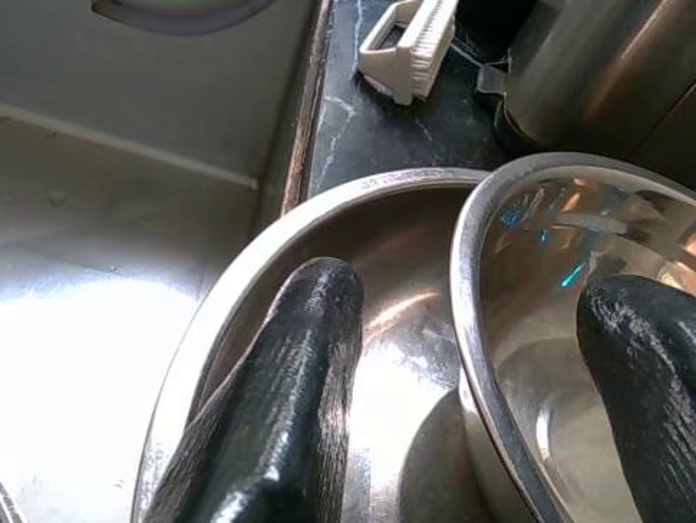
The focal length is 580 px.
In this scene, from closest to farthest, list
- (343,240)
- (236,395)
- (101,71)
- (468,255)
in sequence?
(236,395) < (468,255) < (343,240) < (101,71)

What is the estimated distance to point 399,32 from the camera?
0.282 metres

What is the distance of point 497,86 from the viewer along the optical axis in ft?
0.870

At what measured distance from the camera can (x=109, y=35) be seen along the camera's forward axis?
42.5cm

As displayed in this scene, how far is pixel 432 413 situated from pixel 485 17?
260 mm

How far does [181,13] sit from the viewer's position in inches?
16.10

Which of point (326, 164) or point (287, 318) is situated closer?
point (287, 318)

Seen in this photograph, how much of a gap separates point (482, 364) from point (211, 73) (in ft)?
1.315

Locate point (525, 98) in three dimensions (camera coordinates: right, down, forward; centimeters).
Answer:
(7.8, -7.1, 24.6)

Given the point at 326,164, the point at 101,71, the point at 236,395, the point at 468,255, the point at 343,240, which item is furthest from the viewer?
the point at 101,71

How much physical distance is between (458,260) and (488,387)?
29 millimetres

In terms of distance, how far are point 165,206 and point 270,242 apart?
0.380 meters

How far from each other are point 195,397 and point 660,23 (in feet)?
0.681

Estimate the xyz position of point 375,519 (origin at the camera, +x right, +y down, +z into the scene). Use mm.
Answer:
(6, 55, 123)

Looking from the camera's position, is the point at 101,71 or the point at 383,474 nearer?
the point at 383,474

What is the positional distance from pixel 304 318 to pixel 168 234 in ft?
1.344

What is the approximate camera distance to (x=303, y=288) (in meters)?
0.087

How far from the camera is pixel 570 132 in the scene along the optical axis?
0.240 meters

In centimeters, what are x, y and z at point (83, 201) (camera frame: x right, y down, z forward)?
(-20.4, -4.6, 45.9)

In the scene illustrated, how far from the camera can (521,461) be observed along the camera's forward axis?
8.5 centimetres

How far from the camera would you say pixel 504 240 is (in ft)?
0.489

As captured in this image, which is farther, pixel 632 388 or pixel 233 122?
pixel 233 122

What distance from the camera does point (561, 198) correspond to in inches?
6.04
